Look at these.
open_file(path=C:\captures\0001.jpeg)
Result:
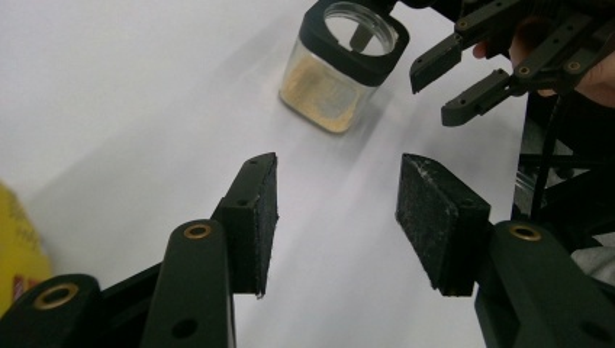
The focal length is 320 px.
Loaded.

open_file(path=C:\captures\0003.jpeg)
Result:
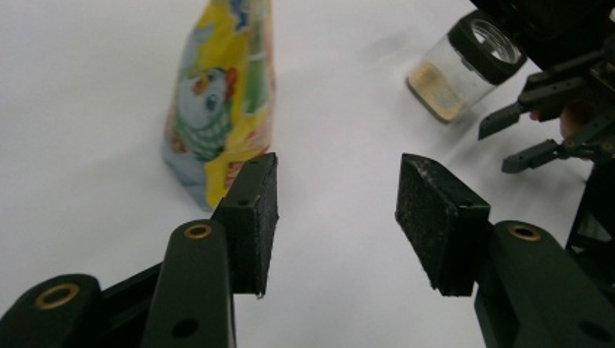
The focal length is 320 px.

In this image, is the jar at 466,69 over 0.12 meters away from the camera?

Yes.

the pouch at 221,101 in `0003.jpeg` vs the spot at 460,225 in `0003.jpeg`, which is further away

The pouch at 221,101 in `0003.jpeg`.

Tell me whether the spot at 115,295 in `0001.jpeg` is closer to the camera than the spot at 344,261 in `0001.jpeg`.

Yes.

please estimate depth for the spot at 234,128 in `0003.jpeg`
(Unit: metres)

About 0.169 meters.

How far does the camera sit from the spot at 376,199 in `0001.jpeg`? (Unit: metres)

About 0.268 meters.

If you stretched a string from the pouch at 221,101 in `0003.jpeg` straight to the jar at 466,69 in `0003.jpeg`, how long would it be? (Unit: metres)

About 0.246 meters.

